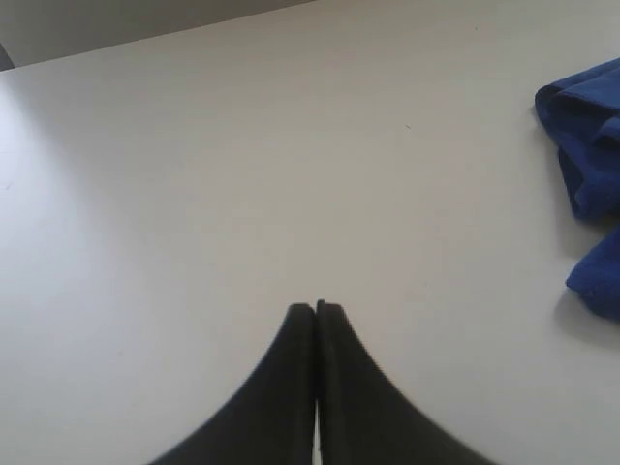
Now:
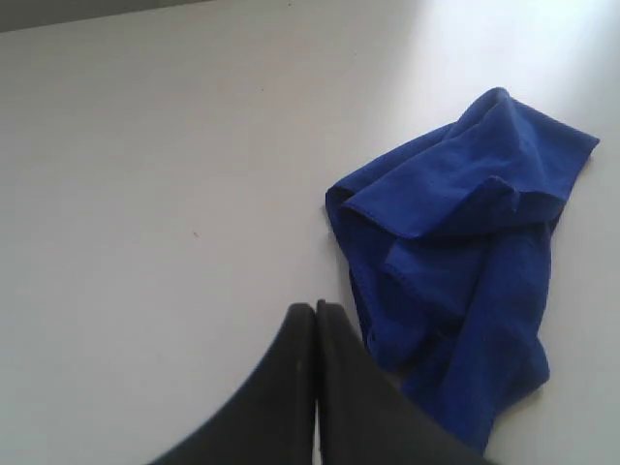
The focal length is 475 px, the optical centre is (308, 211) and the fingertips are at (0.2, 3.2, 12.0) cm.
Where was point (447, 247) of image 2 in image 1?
out of view
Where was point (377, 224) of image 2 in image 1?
[591, 103]
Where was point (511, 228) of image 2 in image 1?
out of view
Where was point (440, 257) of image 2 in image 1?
out of view
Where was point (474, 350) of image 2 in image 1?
out of view
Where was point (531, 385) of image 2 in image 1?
out of view
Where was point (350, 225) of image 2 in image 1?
[560, 116]
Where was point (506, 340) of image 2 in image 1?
out of view
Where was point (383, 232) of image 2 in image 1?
[597, 114]
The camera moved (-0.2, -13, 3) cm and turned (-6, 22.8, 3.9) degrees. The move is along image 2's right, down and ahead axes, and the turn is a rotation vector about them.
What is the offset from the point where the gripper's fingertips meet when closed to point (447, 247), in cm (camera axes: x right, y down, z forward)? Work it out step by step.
Same point in image 1: out of view, so can't triangulate
Depth ≈ 33.3 cm
Right of the camera = (x - centre x) × depth / focal length = (447 - 308) × 33.3 / 475 = 9.7 cm
Down from the camera = (y - centre y) × depth / focal length = (247 - 211) × 33.3 / 475 = 2.5 cm
Offset = (right, down, depth) - fingertips = (9.7, 2.5, 33.3) - (0.2, 3.2, 12.0) = (9.5, -0.7, 21.3) cm
Between the fingers? no
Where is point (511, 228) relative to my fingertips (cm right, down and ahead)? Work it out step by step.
Same point in image 1: out of view, so can't triangulate
Depth ≈ 33.4 cm
Right of the camera = (x - centre x) × depth / focal length = (511 - 308) × 33.4 / 475 = 14.3 cm
Down from the camera = (y - centre y) × depth / focal length = (228 - 211) × 33.4 / 475 = 1.2 cm
Offset = (right, down, depth) - fingertips = (14.3, 1.2, 33.4) - (0.2, 3.2, 12.0) = (14.1, -2.0, 21.4) cm
Between the fingers? no
